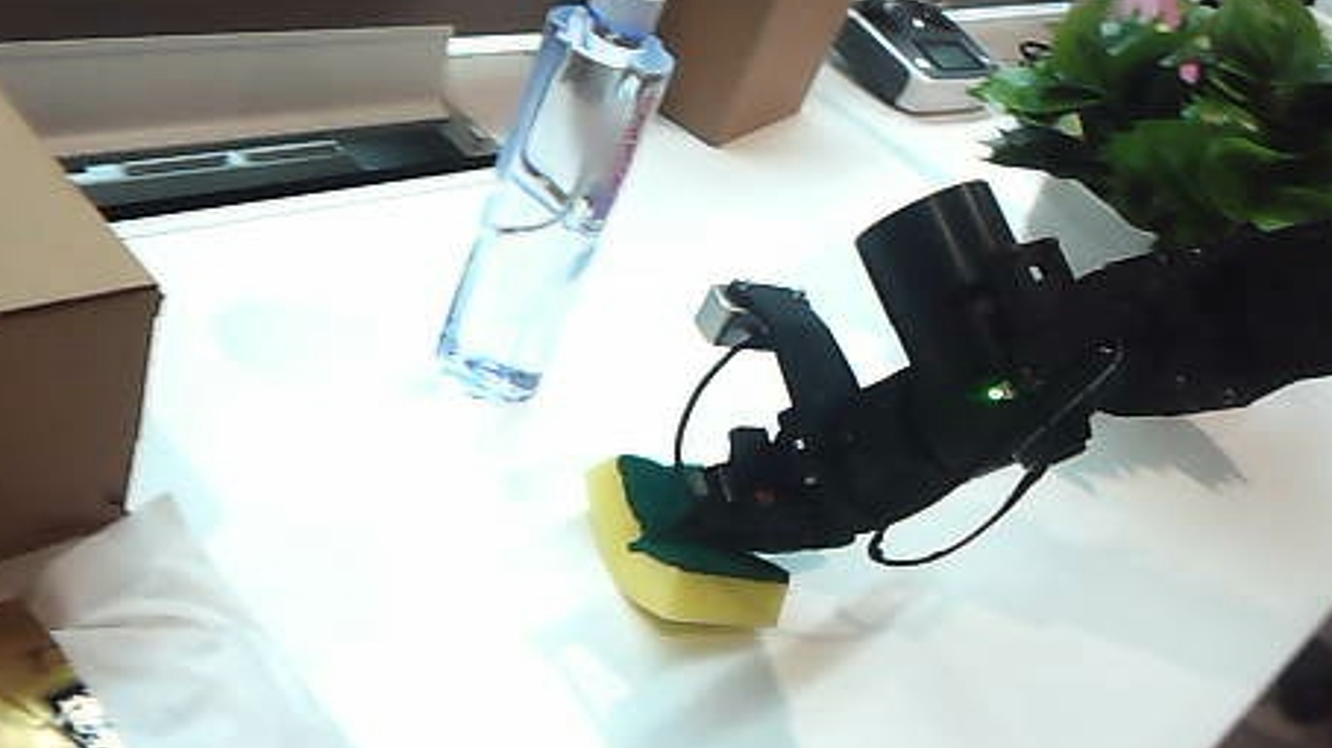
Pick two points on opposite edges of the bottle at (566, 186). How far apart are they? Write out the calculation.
True size ≈ 6.0 cm
Opposite edges: (496, 161), (612, 202)
Size in pixels = sqrt((612 - 496)^2 + (202 - 161)^2) = 123 px
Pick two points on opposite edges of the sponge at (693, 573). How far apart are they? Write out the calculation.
True size ≈ 10.5 cm
Opposite edges: (588, 477), (750, 626)
Size in pixels = sqrt((750 - 588)^2 + (626 - 477)^2) = 220 px
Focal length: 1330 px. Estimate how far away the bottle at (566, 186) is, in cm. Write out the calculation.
Depth = focal length * true size / size in pixels = 1330 * 6.0 / 123 = 64.9 cm
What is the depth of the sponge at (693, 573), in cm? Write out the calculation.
Depth = focal length * true size / size in pixels = 1330 * 10.5 / 220 = 63.5 cm
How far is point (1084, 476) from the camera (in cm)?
85.5
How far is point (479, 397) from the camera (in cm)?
71.1
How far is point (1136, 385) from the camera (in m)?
0.498
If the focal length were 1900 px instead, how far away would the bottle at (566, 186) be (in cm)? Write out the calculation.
Depth = focal length * true size / size in pixels = 1900 * 6.0 / 123 = 92.7 cm
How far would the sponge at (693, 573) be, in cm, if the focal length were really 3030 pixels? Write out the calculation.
Depth = focal length * true size / size in pixels = 3030 * 10.5 / 220 = 144.6 cm
